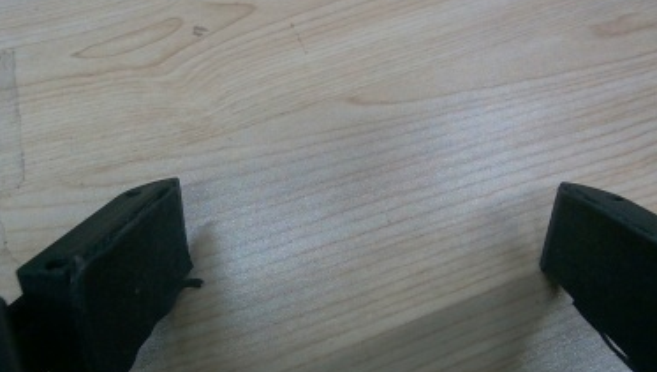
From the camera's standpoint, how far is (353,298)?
0.115m

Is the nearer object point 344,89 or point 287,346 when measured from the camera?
point 287,346

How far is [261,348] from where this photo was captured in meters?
0.109

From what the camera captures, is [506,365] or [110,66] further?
[110,66]

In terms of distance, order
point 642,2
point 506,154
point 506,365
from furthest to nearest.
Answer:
point 642,2 > point 506,154 > point 506,365

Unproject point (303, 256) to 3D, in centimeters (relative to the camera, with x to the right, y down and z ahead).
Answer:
(-0.8, 2.2, 12.0)

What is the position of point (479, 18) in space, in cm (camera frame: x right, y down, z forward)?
(6.5, -7.2, 16.2)

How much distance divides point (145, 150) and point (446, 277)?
111 millimetres

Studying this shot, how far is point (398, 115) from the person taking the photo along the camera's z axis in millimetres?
142

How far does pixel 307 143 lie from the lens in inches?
5.39

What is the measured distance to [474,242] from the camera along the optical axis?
0.122 m

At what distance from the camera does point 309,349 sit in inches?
4.28

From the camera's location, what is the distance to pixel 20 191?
0.424 feet

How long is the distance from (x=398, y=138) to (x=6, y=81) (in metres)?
0.153

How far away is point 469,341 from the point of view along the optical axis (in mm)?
110

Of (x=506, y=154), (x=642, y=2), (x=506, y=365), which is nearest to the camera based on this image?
(x=506, y=365)

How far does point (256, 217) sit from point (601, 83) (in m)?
0.142

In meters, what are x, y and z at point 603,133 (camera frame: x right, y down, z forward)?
(0.101, -0.019, 0.139)

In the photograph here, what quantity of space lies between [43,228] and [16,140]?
0.039 m

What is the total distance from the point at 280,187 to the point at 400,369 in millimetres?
66

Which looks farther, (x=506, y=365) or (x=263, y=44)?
(x=263, y=44)

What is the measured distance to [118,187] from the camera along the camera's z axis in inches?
5.11
